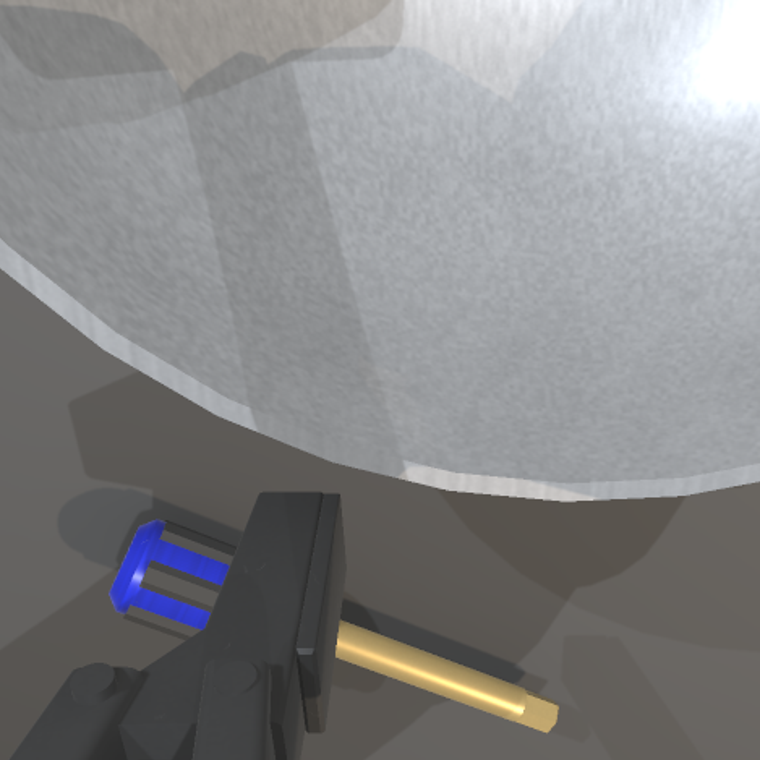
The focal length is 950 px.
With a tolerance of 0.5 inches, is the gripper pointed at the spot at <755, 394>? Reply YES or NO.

NO.

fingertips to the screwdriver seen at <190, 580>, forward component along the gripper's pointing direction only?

2.0 inches along the approach axis.

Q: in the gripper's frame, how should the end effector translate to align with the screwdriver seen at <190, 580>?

Jog 3.3 inches to the left and 2.1 inches down.

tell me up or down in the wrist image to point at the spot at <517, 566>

Down, in its own frame.

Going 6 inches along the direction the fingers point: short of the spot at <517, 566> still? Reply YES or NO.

NO.

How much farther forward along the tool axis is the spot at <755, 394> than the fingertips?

0.3 inches ahead.

